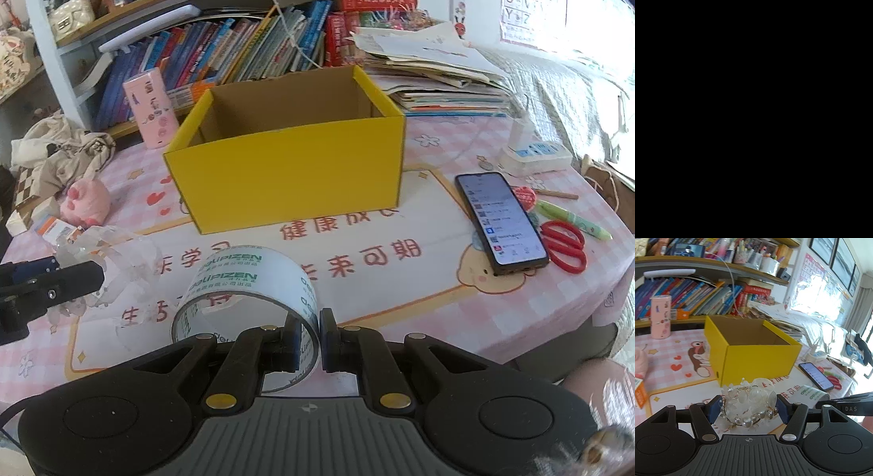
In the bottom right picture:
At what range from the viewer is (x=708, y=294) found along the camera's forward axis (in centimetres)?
60.5

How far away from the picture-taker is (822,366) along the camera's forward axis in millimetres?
600

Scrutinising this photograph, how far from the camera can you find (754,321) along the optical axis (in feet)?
1.688

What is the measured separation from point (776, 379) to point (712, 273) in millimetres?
669

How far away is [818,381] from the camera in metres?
0.450

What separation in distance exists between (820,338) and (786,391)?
136.1cm

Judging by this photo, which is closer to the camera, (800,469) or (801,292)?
(800,469)

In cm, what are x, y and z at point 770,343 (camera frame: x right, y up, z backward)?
(6.2, 5.3, -51.3)

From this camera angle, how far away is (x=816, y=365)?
588 mm

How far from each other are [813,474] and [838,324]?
10.324 ft

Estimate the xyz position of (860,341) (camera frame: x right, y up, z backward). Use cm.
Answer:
(232.0, 37.7, -232.0)

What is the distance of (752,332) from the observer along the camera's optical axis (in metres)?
0.536

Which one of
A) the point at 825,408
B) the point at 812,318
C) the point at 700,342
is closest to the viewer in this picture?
the point at 825,408

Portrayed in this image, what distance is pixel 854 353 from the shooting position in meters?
2.095

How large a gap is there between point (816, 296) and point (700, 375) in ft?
5.677

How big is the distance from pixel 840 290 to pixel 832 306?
1.224ft

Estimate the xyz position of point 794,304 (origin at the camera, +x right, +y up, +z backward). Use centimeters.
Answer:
(44.0, 57.5, -136.5)

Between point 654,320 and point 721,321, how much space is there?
255 mm

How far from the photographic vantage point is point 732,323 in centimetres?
47.2

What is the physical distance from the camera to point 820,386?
428mm

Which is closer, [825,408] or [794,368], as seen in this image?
[825,408]

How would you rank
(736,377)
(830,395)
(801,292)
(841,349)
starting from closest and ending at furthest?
(736,377) < (830,395) < (801,292) < (841,349)

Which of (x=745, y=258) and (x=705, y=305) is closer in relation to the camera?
(x=745, y=258)
